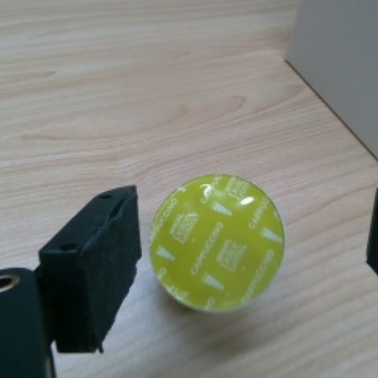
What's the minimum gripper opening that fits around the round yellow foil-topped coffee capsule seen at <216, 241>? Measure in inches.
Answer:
About 2.0 in
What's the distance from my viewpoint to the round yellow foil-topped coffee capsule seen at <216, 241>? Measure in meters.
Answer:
About 0.123 m
